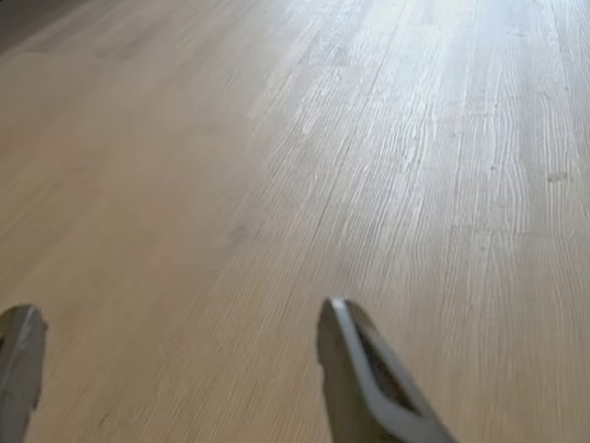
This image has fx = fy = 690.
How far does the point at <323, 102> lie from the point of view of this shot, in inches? 55.2 in
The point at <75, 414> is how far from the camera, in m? 0.728 m
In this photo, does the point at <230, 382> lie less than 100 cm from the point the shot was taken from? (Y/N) Y
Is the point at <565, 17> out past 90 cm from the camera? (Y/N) Y
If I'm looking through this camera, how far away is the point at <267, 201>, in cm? 109.9 cm
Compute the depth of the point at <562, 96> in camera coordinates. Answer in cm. 139.9 cm
